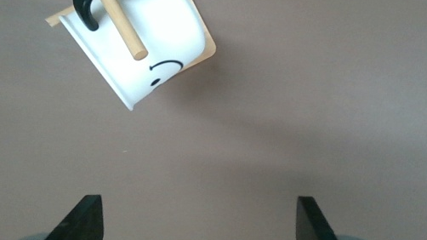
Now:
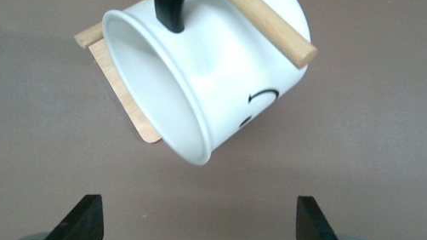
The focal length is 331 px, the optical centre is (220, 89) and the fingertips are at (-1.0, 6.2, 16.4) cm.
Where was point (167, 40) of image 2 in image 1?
[87, 36]
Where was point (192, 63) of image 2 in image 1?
[105, 49]
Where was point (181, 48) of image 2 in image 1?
[97, 40]
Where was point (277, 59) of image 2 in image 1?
[166, 41]
